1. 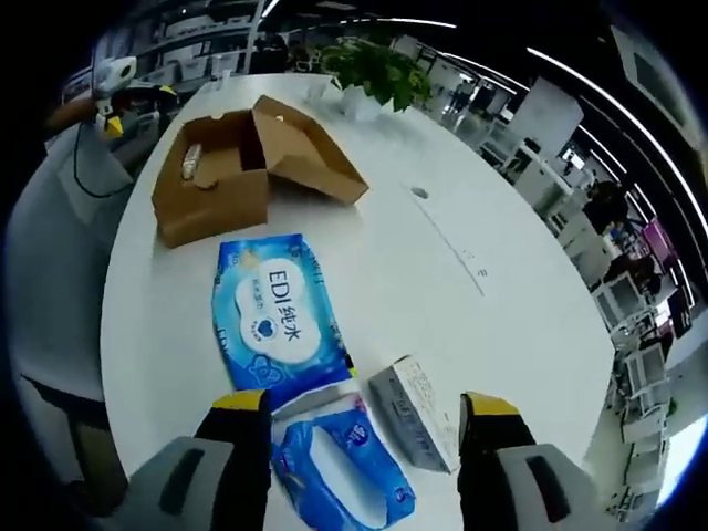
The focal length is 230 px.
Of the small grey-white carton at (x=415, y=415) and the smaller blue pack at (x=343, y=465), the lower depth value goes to the smaller blue pack.
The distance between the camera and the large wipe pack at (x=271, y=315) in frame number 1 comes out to 20.5 centimeters.
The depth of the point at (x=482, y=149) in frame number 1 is 253.4 centimeters.
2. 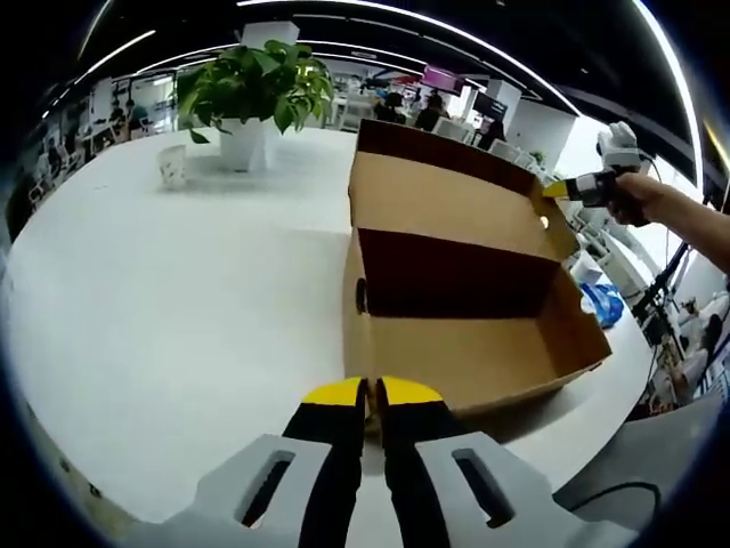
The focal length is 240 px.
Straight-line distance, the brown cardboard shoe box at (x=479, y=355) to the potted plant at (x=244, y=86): 52.7 centimeters.
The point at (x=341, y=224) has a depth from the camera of 37.1 centimeters.
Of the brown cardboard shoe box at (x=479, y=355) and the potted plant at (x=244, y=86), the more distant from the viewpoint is the potted plant.
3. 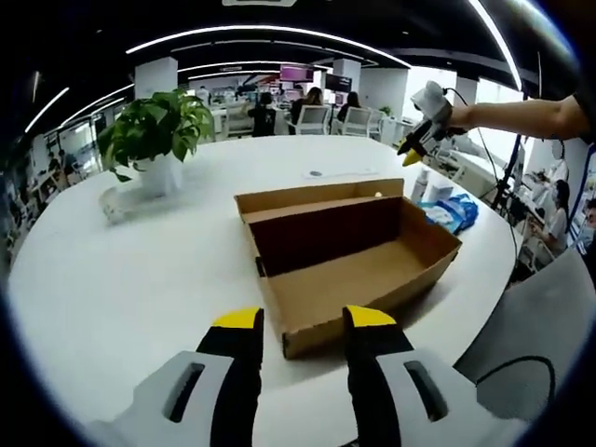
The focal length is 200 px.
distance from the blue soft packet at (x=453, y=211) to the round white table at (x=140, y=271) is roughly 73.1 centimeters
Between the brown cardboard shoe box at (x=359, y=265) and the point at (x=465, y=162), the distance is 226.5 centimeters.
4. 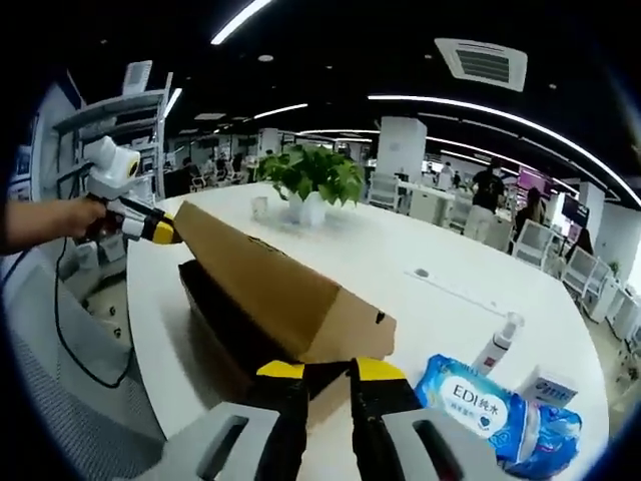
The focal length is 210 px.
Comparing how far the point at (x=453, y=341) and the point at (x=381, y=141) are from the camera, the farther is the point at (x=381, y=141).
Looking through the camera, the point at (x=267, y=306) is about 10.3 centimeters away.
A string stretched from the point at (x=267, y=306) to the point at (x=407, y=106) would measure 562.9 centimeters.
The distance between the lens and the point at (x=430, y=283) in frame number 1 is 33.2 centimeters.
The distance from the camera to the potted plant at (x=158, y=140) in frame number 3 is 34.0 centimeters.
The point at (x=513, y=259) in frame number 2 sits 22.8 centimeters from the camera.
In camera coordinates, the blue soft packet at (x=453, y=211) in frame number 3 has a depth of 42.6 centimeters.
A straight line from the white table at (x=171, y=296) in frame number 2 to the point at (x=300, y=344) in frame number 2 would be 16.6 centimeters long.
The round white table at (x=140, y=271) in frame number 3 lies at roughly 25.4 centimeters from the camera.
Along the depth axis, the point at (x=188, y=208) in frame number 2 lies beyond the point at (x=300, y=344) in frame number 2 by 10.6 centimeters.
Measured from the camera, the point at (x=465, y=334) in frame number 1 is 30.1 centimeters away.
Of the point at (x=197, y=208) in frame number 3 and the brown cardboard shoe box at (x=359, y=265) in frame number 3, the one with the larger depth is the point at (x=197, y=208) in frame number 3.
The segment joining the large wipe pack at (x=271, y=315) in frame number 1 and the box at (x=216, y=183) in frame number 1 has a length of 16.9 centimeters.
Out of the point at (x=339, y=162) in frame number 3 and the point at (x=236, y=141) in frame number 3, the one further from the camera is the point at (x=236, y=141) in frame number 3.
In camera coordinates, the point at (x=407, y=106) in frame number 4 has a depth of 392.4 centimeters.
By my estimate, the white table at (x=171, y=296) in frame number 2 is 20.2 centimeters from the camera.
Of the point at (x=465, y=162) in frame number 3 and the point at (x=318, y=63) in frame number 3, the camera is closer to the point at (x=465, y=162) in frame number 3.
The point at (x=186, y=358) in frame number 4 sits 22.4 centimeters from the camera.
